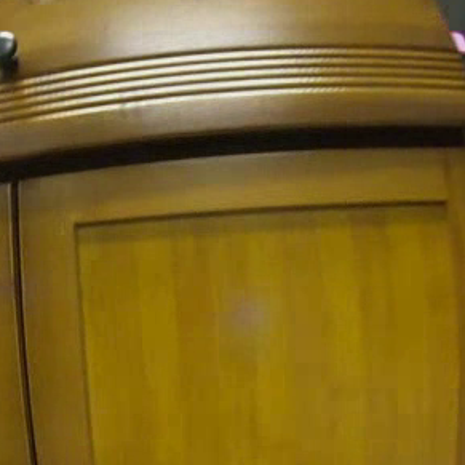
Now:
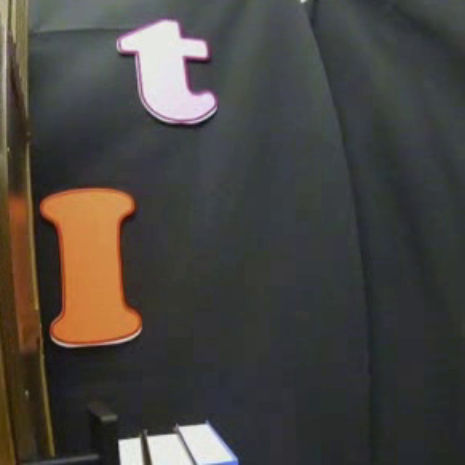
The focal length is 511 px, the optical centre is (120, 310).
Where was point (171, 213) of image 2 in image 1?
hidden
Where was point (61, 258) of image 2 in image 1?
hidden
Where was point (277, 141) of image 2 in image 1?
out of view
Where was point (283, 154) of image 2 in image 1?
out of view
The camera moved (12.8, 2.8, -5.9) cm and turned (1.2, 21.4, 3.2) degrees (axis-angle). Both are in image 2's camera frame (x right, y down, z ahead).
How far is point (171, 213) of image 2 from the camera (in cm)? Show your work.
Match in image 1: hidden, so can't triangulate
Depth by eye ≈ 73.7 cm
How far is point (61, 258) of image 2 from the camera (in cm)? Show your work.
Match in image 1: hidden, so can't triangulate
Depth by eye ≈ 64.2 cm
